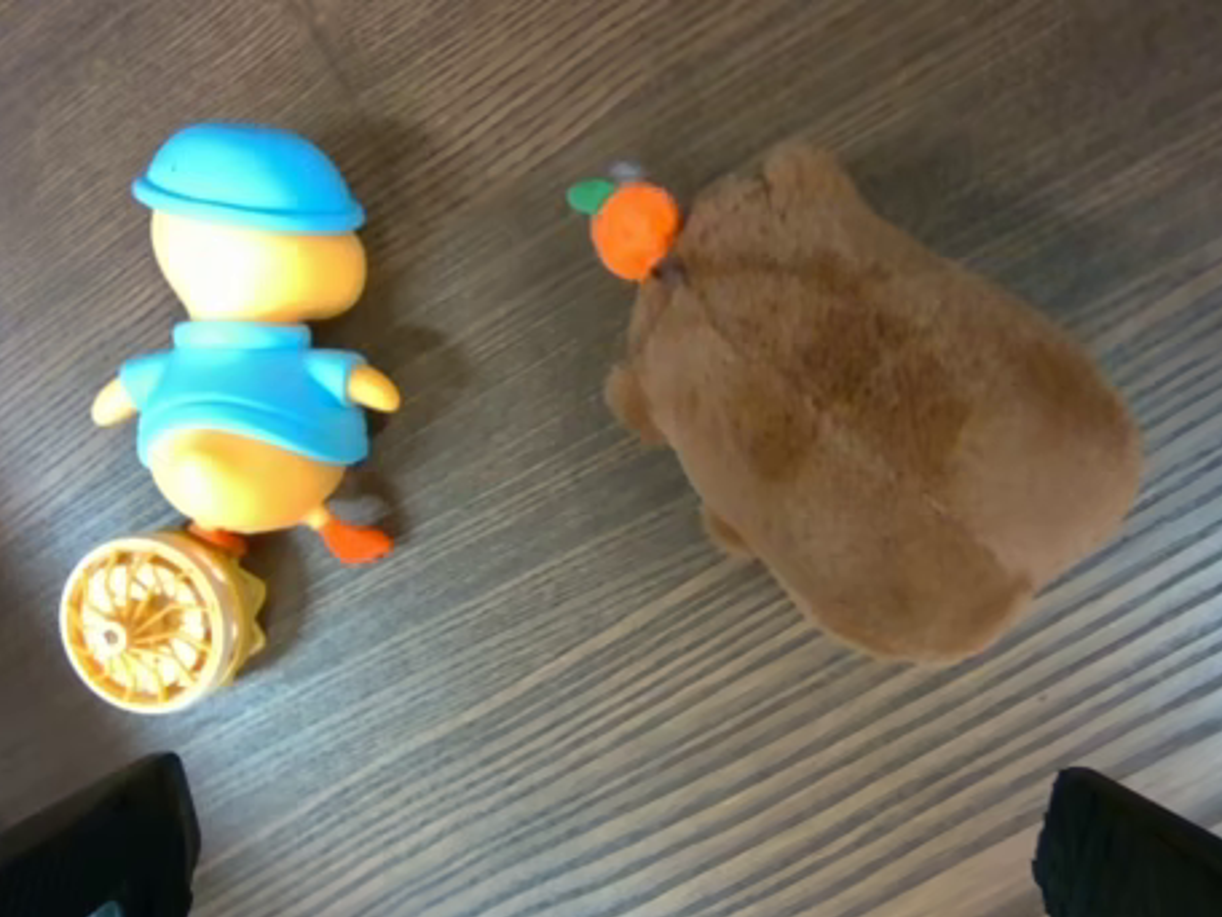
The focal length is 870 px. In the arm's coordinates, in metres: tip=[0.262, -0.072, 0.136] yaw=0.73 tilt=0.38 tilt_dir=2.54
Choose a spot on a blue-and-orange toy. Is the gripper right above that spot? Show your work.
Blue-and-orange toy: pixel (250, 400)
Going straight down, the gripper lands at: (686, 572)
Gap right in the picture ≈ -0.103 m
Gap up in the picture ≈ 0.047 m
Picture right, in the arm's axes = (cos(yaw), sin(yaw)) = (cos(0.73), sin(0.73)) = (0.745, 0.667)
Picture up, in the arm's axes = (-sin(yaw), cos(yaw)) = (-0.667, 0.745)
Move = gap right × picture right + gap up × picture up = -0.103 × (0.745, 0.667) + 0.047 × (-0.667, 0.745) = (-0.108, -0.034) m
Goal = tip + move = (0.262, -0.072) + (-0.108, -0.034) = (0.154, -0.106) m
Distance to move = √((-0.108)² + (-0.034)²) = 0.113 m
Lined up (within 0.02 m)? 0.113 ≥ 0.02, so no
